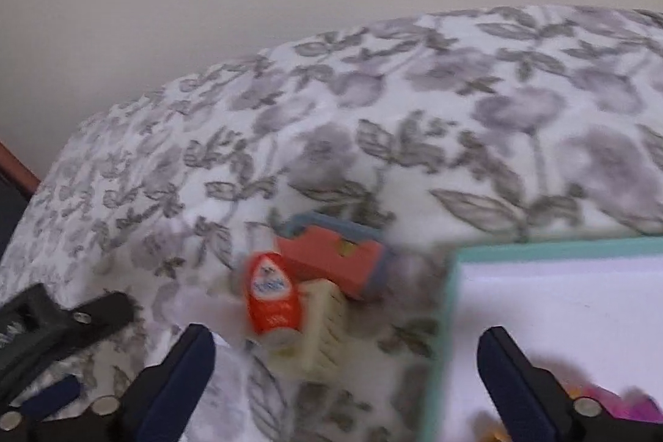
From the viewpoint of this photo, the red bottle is 185mm away.
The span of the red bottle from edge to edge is 27mm.
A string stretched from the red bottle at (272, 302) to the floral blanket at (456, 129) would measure 171mm.
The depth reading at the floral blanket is 251mm.
